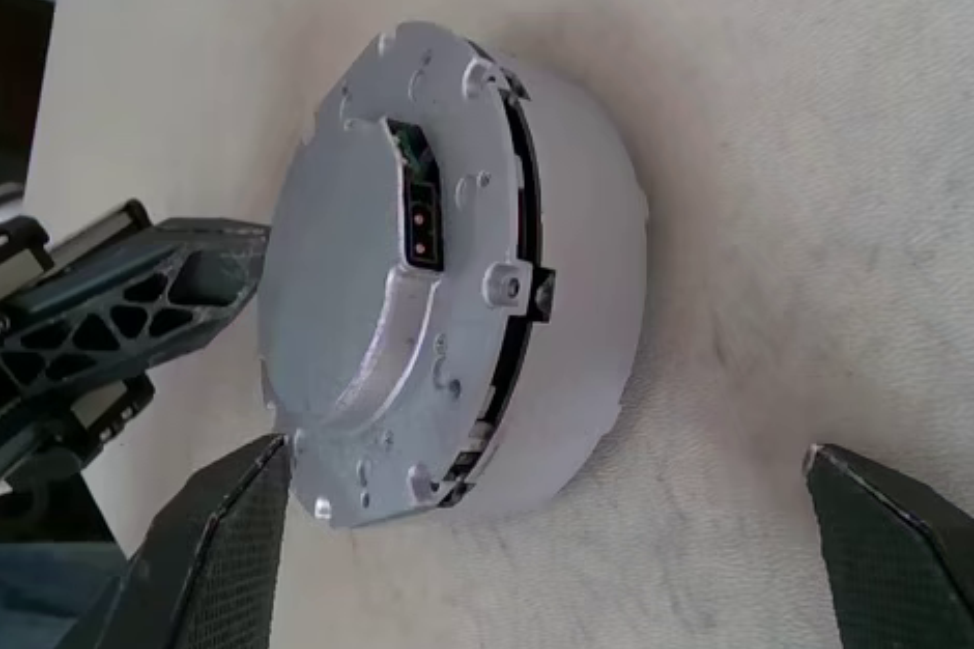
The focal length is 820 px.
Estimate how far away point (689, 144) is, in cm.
12.6
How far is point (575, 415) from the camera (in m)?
0.125
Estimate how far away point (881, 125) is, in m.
0.103
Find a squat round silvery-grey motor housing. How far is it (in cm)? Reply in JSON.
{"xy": [454, 287], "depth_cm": 11.8}
